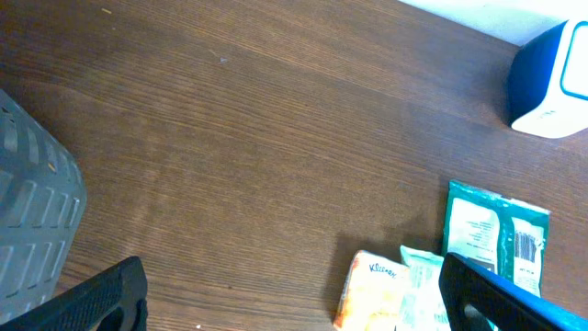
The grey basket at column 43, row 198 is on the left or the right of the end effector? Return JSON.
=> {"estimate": "left"}
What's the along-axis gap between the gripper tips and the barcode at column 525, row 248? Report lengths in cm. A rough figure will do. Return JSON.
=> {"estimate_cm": 20}
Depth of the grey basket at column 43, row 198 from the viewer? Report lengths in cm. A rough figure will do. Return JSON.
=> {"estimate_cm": 19}
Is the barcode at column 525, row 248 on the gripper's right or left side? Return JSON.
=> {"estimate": "right"}
